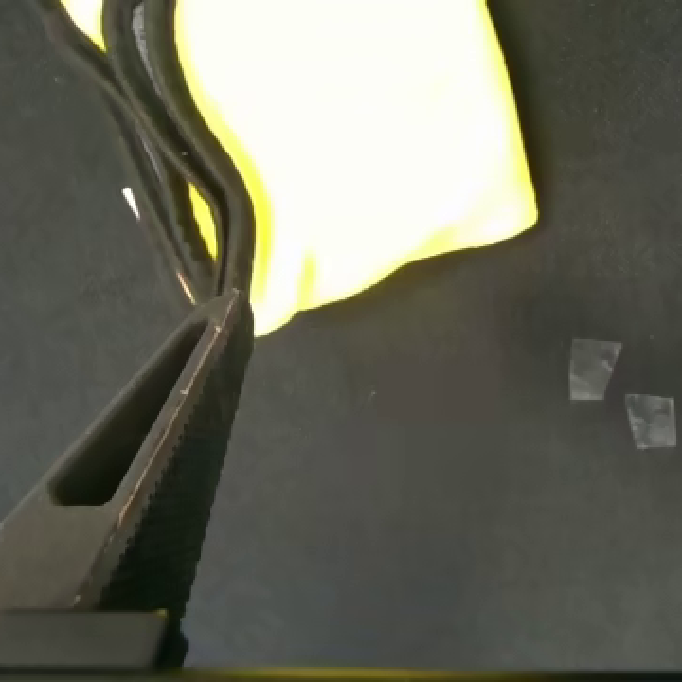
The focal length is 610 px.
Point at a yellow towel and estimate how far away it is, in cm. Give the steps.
Pixel: (362, 154)
Opposite edges: (235, 164), (510, 87)
Size in pixels = √((510 - 235)² + (164 - 87)²) = 286 px
Actual size ≈ 9.9 cm
Depth = focal length × actual size / size in pixels = 610 × 9.9 / 286 = 21.1 cm
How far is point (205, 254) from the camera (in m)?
0.231
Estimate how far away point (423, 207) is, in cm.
21.4
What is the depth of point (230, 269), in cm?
21.4
